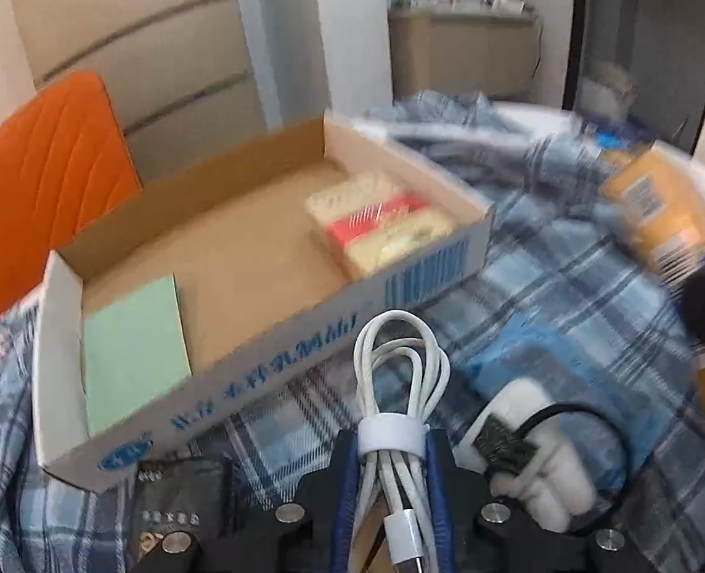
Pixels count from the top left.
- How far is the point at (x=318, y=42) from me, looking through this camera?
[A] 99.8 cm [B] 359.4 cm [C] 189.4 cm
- [A]
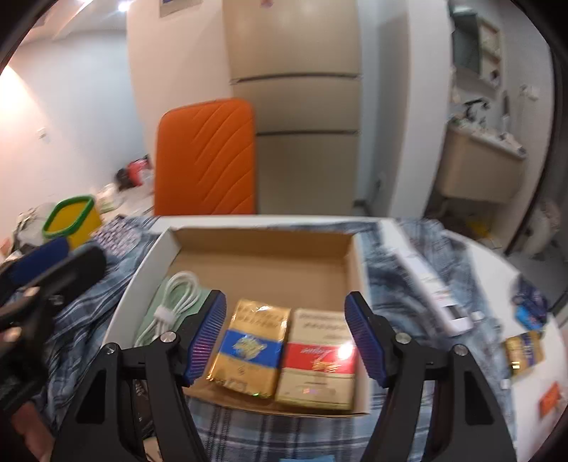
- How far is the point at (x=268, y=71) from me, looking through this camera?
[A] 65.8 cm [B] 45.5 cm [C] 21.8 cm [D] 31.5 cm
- [A]
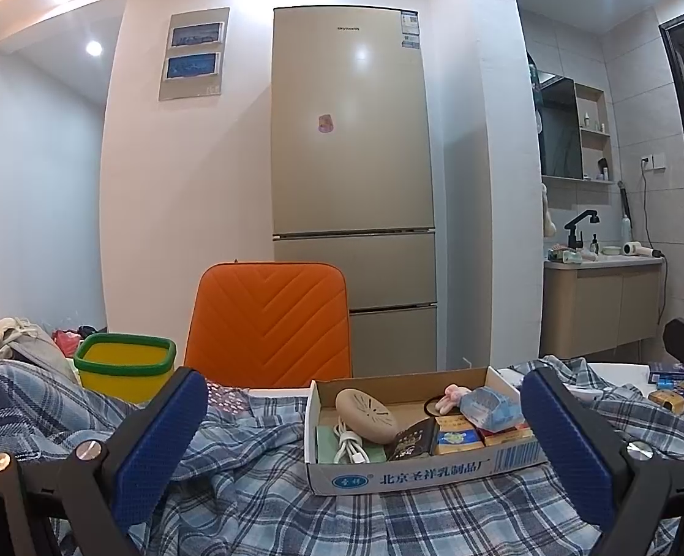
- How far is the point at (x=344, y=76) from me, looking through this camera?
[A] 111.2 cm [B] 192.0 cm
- [A]
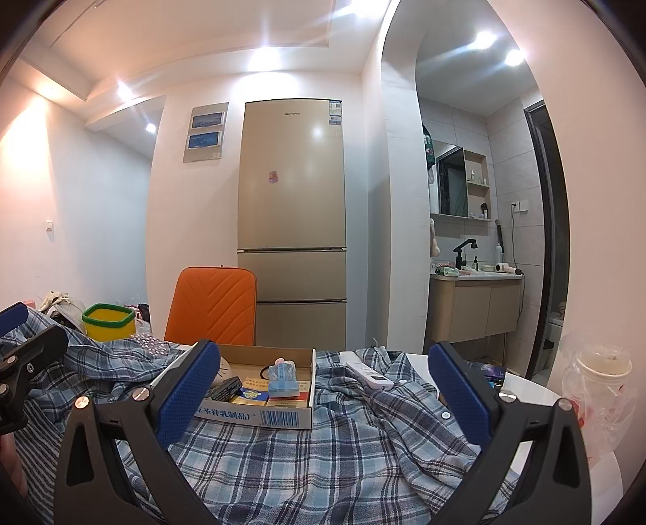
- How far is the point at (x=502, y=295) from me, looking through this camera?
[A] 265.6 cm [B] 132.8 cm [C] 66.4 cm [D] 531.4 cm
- [B]
